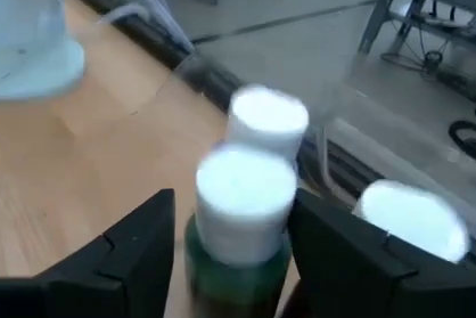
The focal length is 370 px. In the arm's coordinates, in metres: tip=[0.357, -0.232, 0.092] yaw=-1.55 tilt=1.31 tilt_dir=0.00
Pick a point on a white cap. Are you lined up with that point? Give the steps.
White cap: pixel (246, 177)
Where the gripper would land if lowered vertically: (230, 204)
Offset right in the picture ~ 0.002 m
Offset up in the picture ~ -0.006 m (measured parallel to the ground, though from here the point appears above the landing spot)
Picture right, in the arm's axes = (cos(yaw), sin(yaw)) = (cos(-1.55), sin(-1.55)) = (0.021, -1.000)
Picture up, in the arm's axes = (-sin(yaw), cos(yaw)) = (1.000, 0.021)
Move = offset right * picture right + offset up * picture up = 0.002 * (0.021, -1.000) + (-0.006) * (1.000, 0.021) = (-0.006, -0.002) m
New position = tip + move = (0.357, -0.232) + (-0.006, -0.002) = (0.351, -0.234) m
Length of the move = sqrt((-0.006)**2 + (-0.002)**2) = 0.006 m
Lined up (within 0.02 m)? 0.006 < 0.02, so yes
